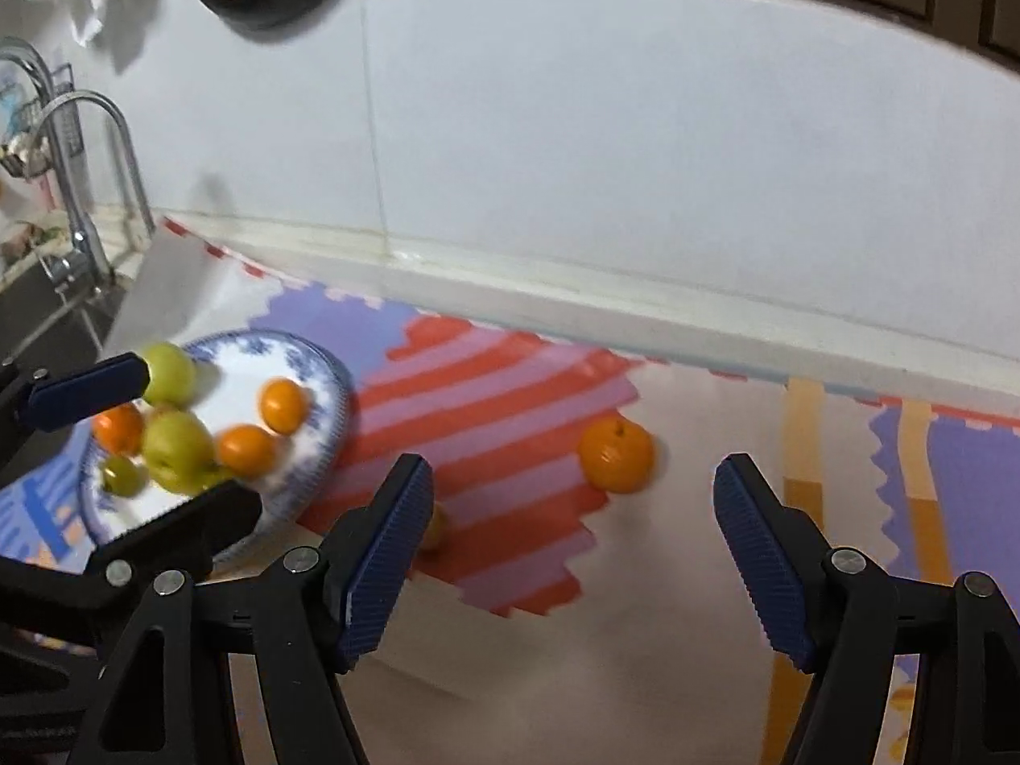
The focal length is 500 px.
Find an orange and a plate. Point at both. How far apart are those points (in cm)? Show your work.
Orange: at (617, 452), depth ~ 24.3 cm
Plate: at (233, 361), depth ~ 31.5 cm
Offset in the image plane ~ 28.5 cm
Depth offset = 31.5 - 24.3 = 7.2 cm
Distance = sqrt(offset in the image plane**2 + depth offset**2) = sqrt(28.5**2 + 7.2**2) = 29.4 cm
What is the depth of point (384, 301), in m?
0.377
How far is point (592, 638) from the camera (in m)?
0.189
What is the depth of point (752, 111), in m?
0.241
